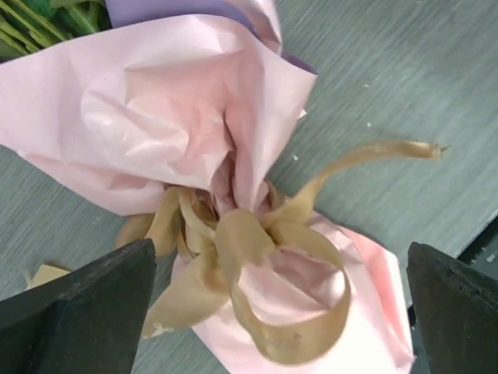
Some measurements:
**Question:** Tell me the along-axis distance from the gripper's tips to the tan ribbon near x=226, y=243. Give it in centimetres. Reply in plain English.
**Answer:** To be level with the tan ribbon near x=226, y=243, the gripper must still advance 1.7 centimetres.

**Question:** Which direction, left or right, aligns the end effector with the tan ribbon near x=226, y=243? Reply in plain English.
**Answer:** Measured against the claw, the tan ribbon near x=226, y=243 lies left.

